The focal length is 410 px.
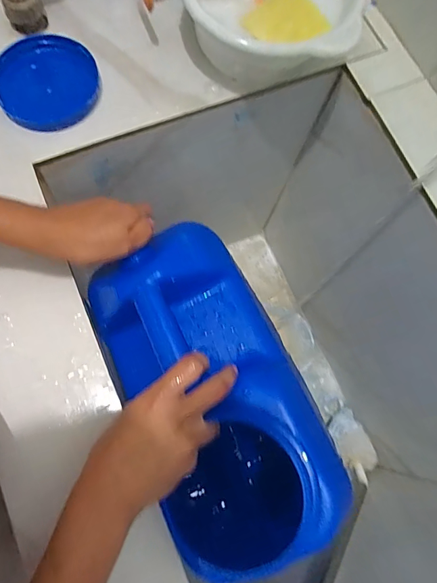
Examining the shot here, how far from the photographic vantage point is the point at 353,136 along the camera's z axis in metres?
0.590

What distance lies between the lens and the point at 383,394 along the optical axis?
78.2 centimetres

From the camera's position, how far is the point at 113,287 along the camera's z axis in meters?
0.383

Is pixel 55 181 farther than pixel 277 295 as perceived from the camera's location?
No

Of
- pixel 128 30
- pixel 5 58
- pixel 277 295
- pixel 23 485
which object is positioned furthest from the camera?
pixel 277 295

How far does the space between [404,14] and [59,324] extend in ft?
1.818

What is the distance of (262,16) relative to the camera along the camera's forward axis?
0.480m

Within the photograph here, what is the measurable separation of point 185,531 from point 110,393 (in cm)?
13.8

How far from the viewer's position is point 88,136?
1.506ft

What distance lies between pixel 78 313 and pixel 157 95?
0.286 meters

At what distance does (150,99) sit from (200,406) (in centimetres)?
37.0

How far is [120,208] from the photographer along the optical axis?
365 mm

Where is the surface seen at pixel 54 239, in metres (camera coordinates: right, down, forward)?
(-0.143, -0.044, 0.335)

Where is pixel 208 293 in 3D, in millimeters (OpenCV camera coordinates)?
(-13, 3, 423)

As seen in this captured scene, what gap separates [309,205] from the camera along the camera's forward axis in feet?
2.344

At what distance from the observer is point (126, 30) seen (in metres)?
0.507

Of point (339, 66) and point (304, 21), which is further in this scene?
point (339, 66)

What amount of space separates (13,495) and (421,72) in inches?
26.14

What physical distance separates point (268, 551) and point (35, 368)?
10.16 inches

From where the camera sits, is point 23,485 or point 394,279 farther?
point 394,279

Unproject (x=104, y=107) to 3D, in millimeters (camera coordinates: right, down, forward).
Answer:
(-139, -219, 475)

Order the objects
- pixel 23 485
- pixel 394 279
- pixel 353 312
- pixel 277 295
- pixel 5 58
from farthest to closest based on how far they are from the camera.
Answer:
pixel 277 295 > pixel 353 312 > pixel 394 279 > pixel 5 58 > pixel 23 485

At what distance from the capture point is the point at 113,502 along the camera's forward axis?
0.279 meters
